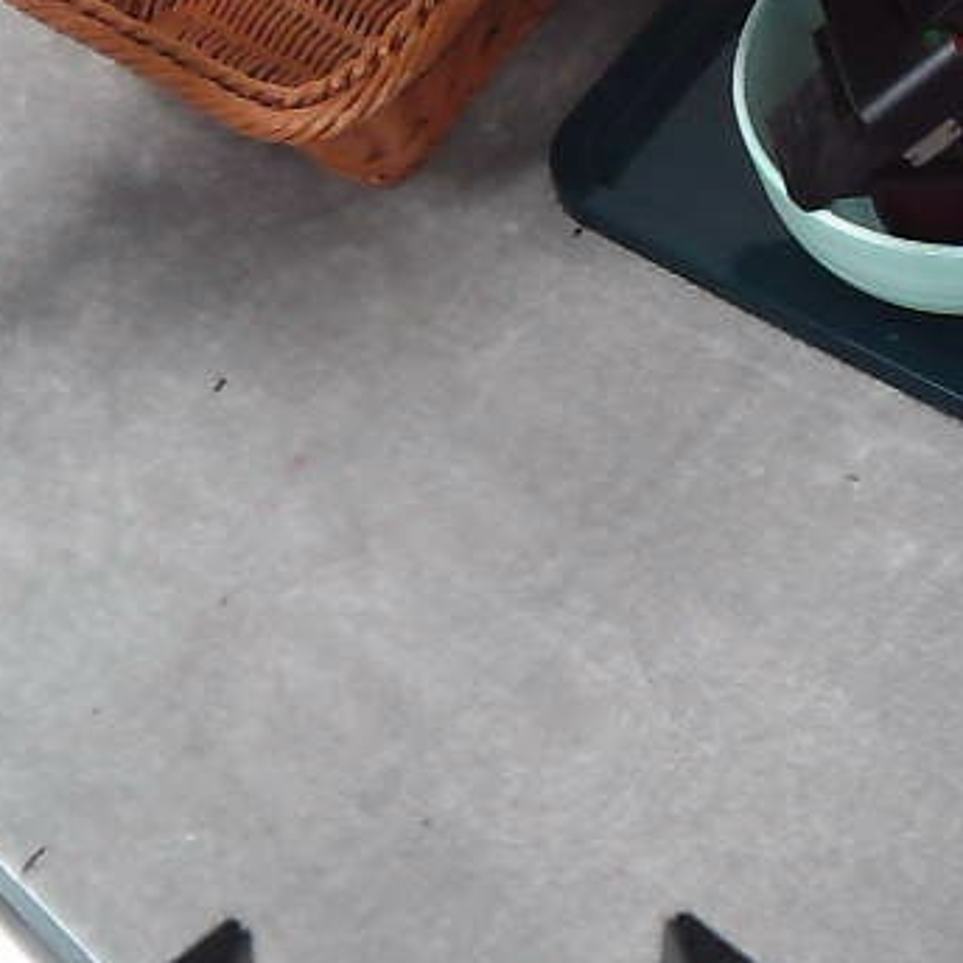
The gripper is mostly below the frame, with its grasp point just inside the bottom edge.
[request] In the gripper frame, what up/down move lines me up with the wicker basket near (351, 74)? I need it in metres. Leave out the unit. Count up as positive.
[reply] 0.10
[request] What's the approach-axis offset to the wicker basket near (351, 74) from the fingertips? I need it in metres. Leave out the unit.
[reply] 0.28
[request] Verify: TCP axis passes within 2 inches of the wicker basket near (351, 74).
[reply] No
